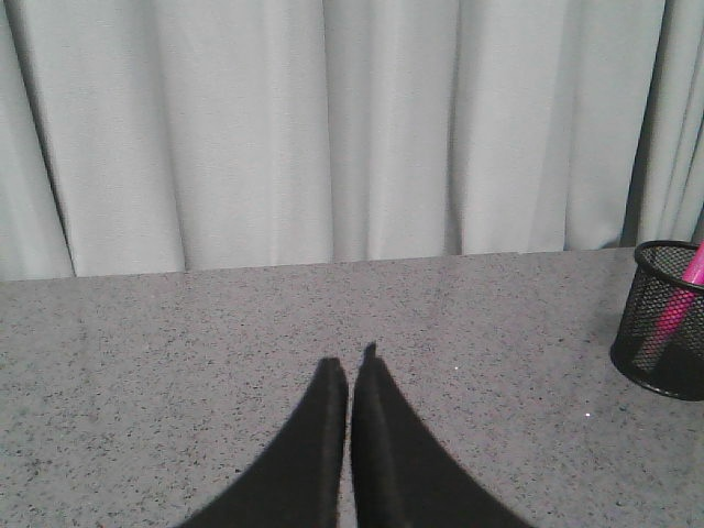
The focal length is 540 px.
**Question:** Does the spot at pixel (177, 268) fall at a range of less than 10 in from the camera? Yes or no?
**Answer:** no

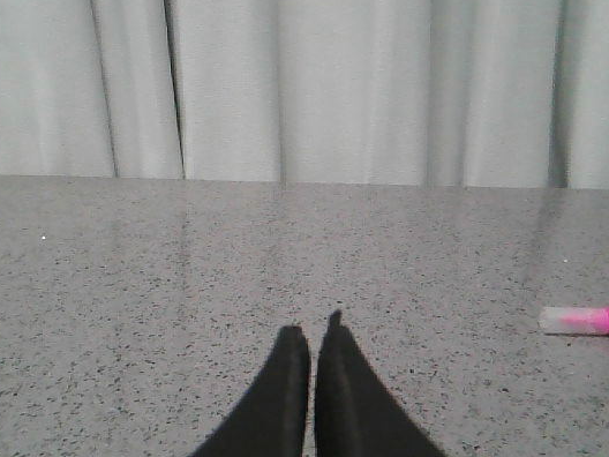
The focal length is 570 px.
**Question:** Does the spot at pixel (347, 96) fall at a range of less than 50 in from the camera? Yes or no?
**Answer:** yes

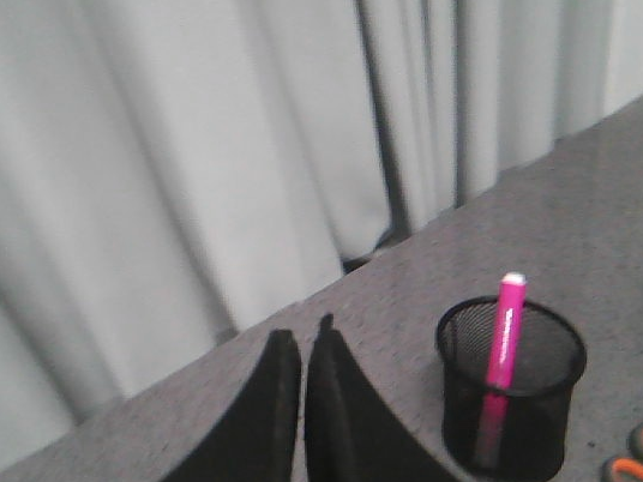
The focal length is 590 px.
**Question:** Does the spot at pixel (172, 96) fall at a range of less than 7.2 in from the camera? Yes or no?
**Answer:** no

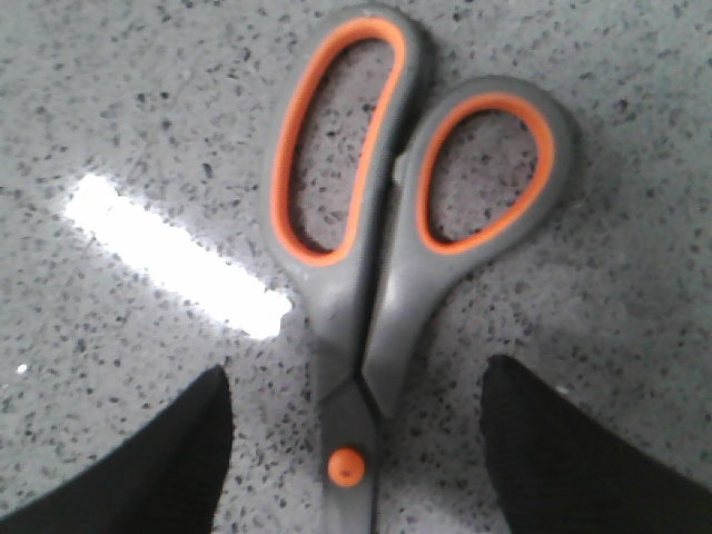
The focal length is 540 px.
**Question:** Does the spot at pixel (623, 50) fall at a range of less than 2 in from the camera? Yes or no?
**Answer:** no

